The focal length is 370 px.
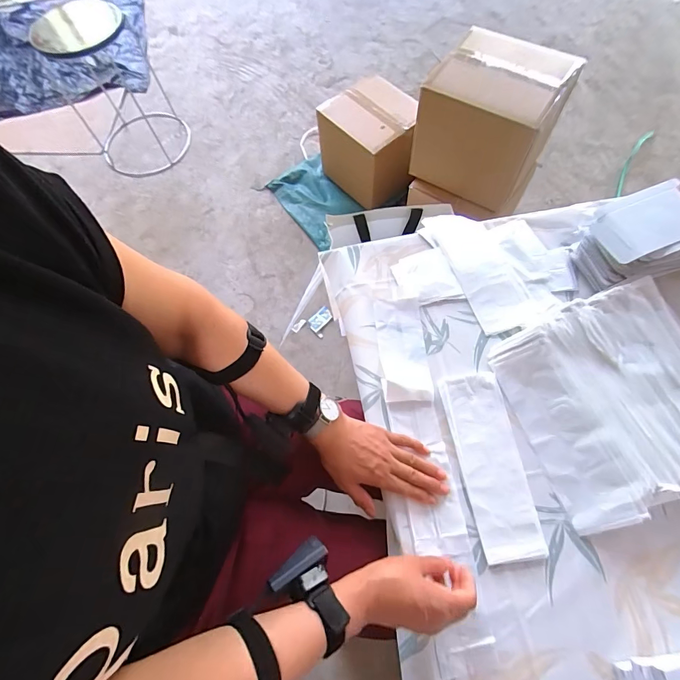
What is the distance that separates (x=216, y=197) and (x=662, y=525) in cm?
154.1

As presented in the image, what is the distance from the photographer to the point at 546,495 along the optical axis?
51.6 cm

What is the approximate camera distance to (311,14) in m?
1.733

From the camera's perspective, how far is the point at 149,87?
1640 mm

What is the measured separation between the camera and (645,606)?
463mm

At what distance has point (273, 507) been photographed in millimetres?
532

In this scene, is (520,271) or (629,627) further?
(520,271)

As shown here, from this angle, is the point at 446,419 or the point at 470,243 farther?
the point at 470,243

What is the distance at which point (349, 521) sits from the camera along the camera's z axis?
555 mm

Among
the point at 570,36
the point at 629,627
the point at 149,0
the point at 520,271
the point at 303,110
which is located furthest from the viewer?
the point at 149,0

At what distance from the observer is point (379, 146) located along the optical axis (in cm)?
113.0

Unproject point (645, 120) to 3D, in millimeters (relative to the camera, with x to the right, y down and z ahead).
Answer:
(1187, -854, 1448)

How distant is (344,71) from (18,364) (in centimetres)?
194.0

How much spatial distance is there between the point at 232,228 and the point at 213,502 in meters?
1.173

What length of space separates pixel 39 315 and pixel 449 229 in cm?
64.0

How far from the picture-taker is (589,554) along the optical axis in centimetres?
49.1

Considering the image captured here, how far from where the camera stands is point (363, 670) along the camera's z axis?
0.860 meters

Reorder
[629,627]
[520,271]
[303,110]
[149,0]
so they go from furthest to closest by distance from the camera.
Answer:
[149,0], [303,110], [520,271], [629,627]

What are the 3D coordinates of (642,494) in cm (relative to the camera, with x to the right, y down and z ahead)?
(38.4, 19.7, 47.4)

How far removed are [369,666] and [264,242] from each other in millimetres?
1276

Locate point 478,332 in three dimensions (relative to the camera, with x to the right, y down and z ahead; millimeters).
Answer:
(229, -12, 613)

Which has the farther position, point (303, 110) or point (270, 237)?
point (303, 110)

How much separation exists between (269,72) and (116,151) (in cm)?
77.3
